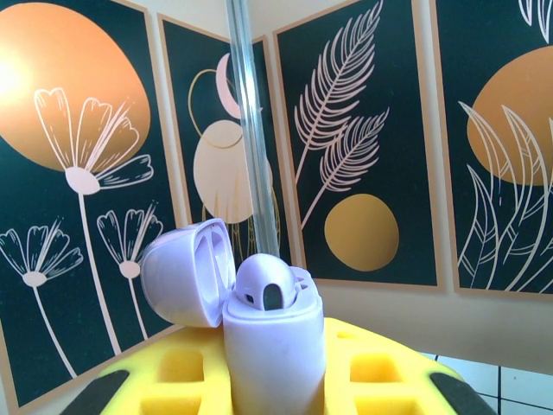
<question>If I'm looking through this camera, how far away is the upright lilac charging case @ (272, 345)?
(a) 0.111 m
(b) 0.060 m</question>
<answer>b</answer>
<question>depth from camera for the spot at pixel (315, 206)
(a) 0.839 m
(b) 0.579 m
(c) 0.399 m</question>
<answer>a</answer>
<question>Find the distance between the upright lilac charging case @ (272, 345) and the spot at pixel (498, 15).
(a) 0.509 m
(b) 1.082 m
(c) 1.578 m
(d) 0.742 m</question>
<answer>d</answer>
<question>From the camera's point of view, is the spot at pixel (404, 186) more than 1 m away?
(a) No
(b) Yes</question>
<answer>a</answer>
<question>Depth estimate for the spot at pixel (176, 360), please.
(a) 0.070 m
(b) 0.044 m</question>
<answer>a</answer>
